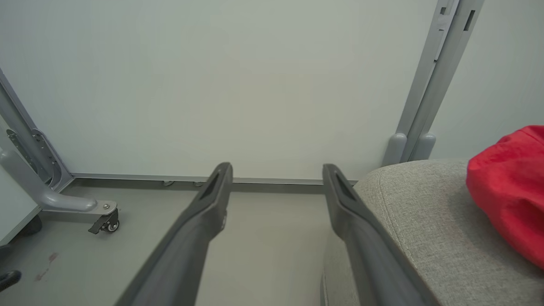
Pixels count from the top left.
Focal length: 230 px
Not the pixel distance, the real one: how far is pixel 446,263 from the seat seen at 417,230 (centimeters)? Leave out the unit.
3.6
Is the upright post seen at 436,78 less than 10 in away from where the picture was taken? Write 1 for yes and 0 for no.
0
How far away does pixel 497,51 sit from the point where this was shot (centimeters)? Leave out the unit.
43.0
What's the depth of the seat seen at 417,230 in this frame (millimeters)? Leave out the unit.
219
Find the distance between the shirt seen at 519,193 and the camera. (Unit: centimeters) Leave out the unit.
15.7
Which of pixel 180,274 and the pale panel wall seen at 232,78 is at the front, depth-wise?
pixel 180,274
